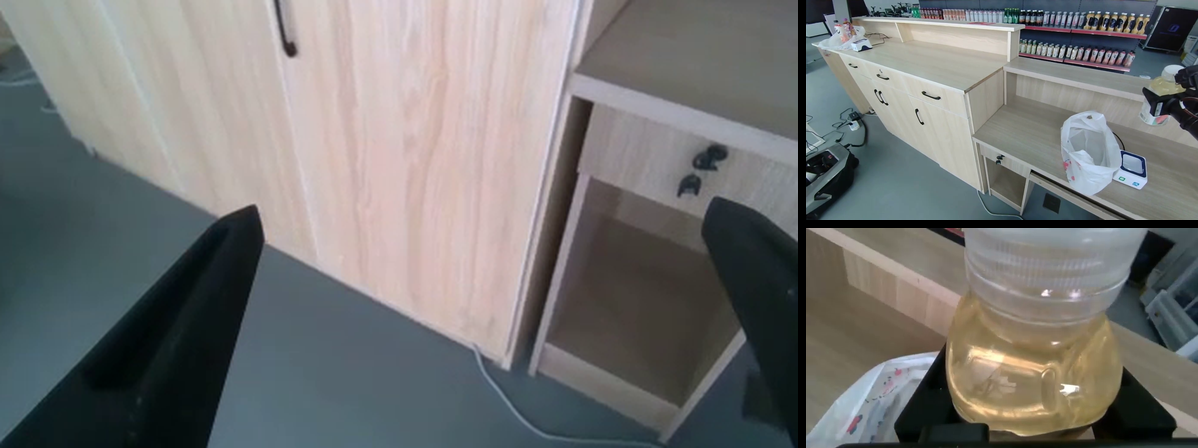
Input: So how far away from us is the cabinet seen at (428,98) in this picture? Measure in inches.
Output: 28.7 inches, roughly.
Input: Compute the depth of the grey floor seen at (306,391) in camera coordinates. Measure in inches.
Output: Roughly 41.8 inches.
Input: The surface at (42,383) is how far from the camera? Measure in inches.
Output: The surface at (42,383) sits about 43.5 inches away.
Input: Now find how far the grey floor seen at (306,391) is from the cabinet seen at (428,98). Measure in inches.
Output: It comes to 24.4 inches.
